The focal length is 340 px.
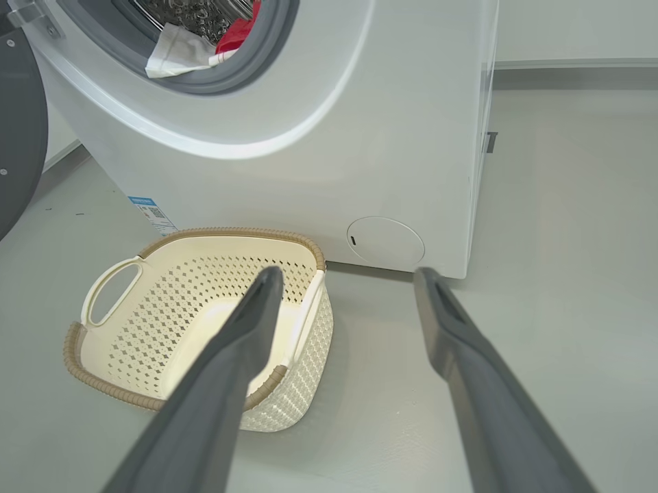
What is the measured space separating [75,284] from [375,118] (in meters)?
0.751

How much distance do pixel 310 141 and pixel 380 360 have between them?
292 mm

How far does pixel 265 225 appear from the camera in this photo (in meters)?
0.544

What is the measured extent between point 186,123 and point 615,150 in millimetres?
740

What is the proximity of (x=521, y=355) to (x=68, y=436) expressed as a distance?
64.1cm

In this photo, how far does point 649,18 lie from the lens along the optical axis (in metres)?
0.635

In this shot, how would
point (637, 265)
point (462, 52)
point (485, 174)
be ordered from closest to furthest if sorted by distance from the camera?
1. point (462, 52)
2. point (637, 265)
3. point (485, 174)

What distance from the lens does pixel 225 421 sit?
0.066 metres

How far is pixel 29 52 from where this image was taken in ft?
1.343

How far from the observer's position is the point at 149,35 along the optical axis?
0.448 meters

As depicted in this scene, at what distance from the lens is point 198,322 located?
55.6cm

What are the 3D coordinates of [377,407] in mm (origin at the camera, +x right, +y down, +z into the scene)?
(59, 197, 398)

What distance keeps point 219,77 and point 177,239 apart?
9.22 inches

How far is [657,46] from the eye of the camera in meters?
0.666

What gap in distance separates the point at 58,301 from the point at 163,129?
1.644 ft

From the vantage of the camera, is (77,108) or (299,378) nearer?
(299,378)

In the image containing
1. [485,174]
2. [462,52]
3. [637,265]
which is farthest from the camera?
[485,174]

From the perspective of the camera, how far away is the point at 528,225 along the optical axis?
21.42 inches

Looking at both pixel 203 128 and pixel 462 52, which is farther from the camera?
pixel 203 128

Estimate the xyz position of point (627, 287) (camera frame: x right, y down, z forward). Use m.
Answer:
(0.397, 0.053, 0.426)

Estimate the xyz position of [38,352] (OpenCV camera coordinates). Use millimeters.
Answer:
(-547, 198, 611)

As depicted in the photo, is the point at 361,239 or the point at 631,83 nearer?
the point at 361,239

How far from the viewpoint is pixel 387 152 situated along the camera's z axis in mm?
374
